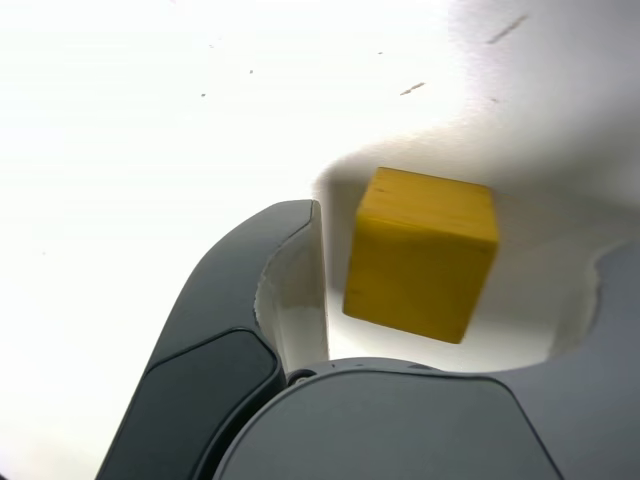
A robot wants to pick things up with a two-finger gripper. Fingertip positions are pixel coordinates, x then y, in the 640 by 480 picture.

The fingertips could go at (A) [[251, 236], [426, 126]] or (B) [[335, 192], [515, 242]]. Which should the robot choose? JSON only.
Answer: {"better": "B", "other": "slips"}

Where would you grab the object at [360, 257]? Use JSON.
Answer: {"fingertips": [[334, 220], [509, 253]]}

